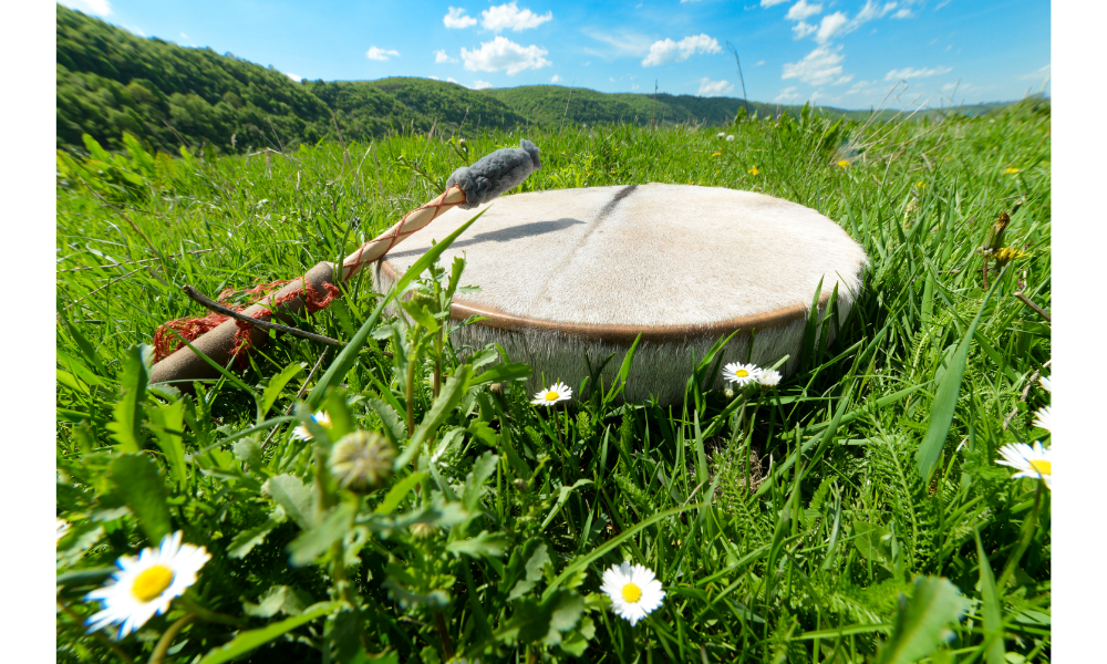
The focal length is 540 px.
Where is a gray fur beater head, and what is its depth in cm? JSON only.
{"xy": [496, 173], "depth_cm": 44.4}
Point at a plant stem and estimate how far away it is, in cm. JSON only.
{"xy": [1023, 540], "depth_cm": 20.5}
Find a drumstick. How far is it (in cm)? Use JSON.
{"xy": [323, 272], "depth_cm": 42.3}
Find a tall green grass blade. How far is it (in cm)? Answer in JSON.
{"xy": [949, 398], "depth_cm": 24.8}
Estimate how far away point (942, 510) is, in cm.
23.9
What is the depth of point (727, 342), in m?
0.30
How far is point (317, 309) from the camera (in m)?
0.41
